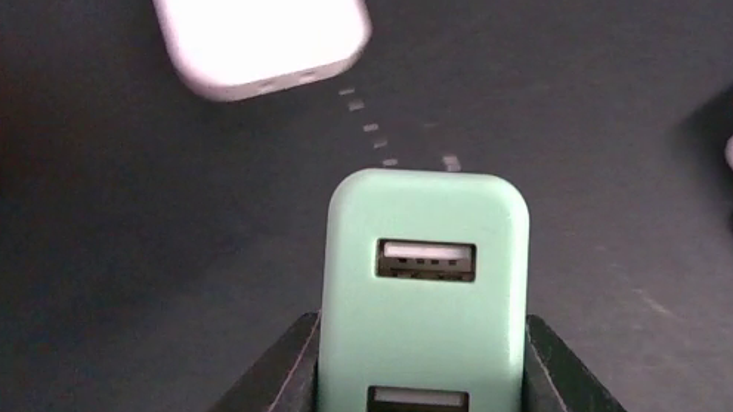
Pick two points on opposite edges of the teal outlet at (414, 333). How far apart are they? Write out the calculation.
Real size: about 2.8 cm
Edge pixels: (321, 328), (523, 339)
Apparent size = sqrt((523 - 321)^2 + (339 - 328)^2) = 202 px
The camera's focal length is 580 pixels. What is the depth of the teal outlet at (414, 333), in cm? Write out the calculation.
Depth = focal length * real size / apparent size = 580 * 2.8 / 202 = 8.0 cm
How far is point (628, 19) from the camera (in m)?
0.221
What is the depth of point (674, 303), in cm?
20.2
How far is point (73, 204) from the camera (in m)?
0.163
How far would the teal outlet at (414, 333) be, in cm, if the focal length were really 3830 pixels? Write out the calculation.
Depth = focal length * real size / apparent size = 3830 * 2.8 / 202 = 53.1 cm
